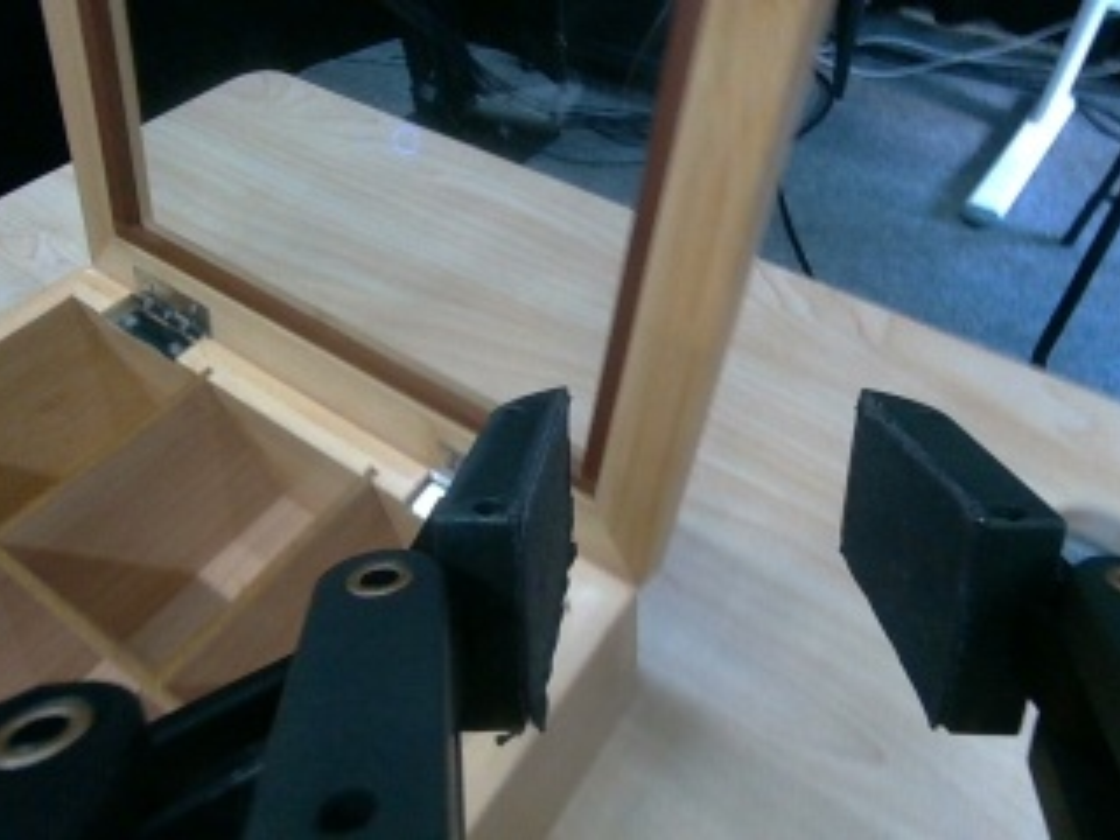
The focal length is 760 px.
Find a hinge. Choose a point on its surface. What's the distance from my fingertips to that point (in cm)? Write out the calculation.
Where the fingertips would meet: pixel (696, 463), depth ≈ 11.2 cm
Hinge: pixel (166, 320), depth ≈ 24.4 cm
Ahead = object depth - fingertip depth = 24.4 - 11.2 = 13.2 cm
Right of the fingertips ≈ -16.0 cm
Down from the fingertips ≈ -3.8 cm
Total distance = sqrt(ahead^2 + right^2 + down^2) = sqrt(13.2^2 + (-16.0)^2 + (-3.8)^2) = 21.1 cm
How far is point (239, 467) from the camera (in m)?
0.254
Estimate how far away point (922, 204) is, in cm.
137.0
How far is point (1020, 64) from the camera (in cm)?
163.8
